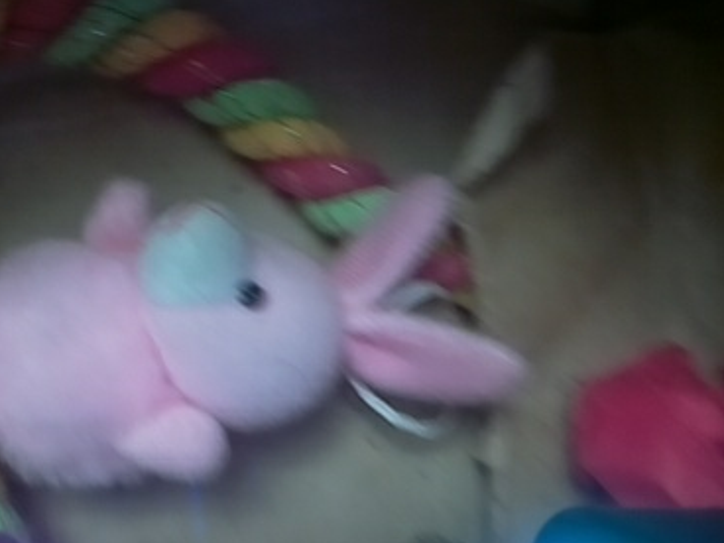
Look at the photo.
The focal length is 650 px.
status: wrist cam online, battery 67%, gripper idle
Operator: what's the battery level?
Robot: The battery is at 67%.
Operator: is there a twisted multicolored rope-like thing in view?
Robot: Yes, near the top.
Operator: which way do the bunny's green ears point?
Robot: The ears are pink, pointing right.
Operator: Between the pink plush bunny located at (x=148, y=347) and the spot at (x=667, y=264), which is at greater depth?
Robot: the spot at (x=667, y=264)
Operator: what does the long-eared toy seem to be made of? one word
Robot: Fabric
